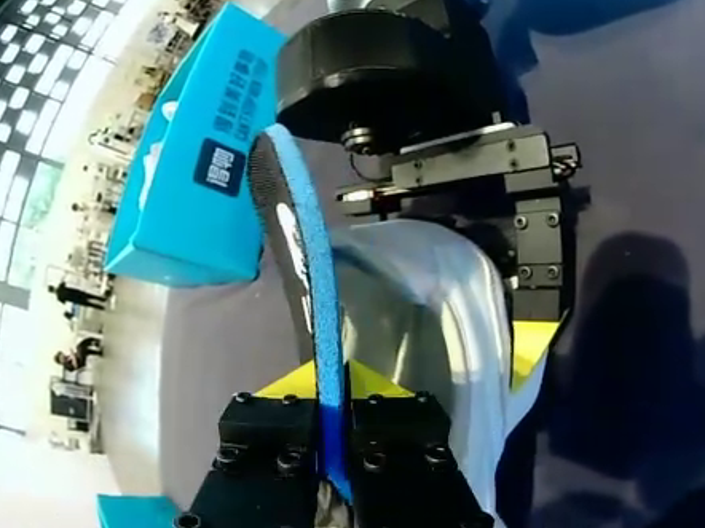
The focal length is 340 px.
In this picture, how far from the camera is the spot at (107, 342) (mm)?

5244

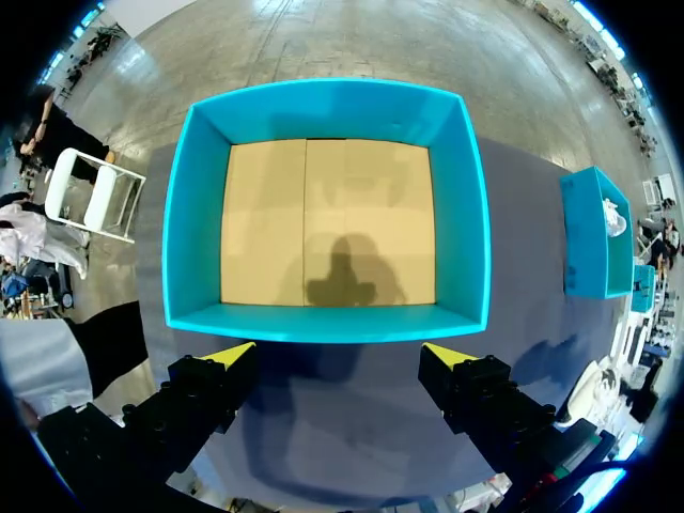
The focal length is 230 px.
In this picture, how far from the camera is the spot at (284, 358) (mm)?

346

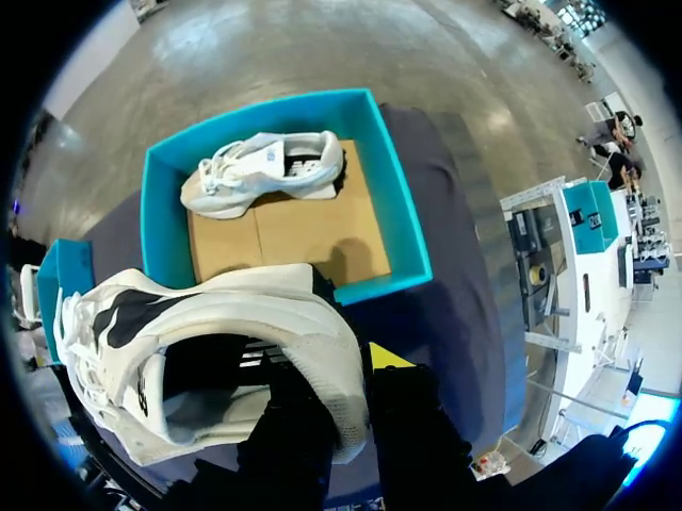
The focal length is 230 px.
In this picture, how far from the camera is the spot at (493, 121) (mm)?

1491

